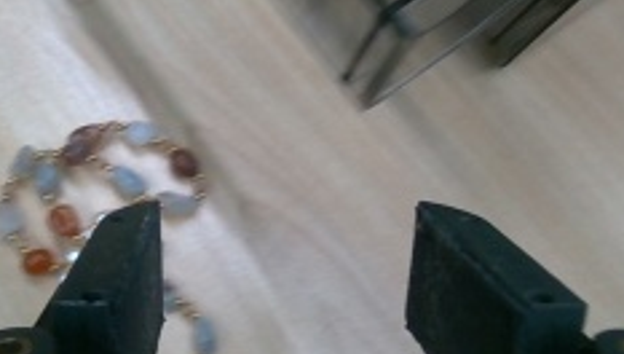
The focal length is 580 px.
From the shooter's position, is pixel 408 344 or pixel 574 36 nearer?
pixel 408 344

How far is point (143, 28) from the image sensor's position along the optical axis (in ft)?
0.605

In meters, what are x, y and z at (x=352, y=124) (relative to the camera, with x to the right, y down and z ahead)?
(0.012, -0.016, 0.191)

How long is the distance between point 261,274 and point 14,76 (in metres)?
0.096

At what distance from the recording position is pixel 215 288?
16.5 cm

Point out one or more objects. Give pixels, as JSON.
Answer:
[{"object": "beaded bracelet", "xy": [97, 191]}]

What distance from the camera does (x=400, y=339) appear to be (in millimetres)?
174

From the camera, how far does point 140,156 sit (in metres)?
0.171

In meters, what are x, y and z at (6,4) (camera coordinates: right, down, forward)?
(-0.096, -0.055, 0.176)

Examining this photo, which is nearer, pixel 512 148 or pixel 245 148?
pixel 245 148

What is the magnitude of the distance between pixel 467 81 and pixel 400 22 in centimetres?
12.0

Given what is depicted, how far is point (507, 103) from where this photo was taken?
0.678 feet

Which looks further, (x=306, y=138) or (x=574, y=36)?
(x=574, y=36)

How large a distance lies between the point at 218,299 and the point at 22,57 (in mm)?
96

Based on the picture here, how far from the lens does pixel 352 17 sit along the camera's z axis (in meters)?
0.100

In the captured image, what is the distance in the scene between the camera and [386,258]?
0.180 metres

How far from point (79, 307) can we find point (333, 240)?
0.386 feet

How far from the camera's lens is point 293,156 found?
0.183 m
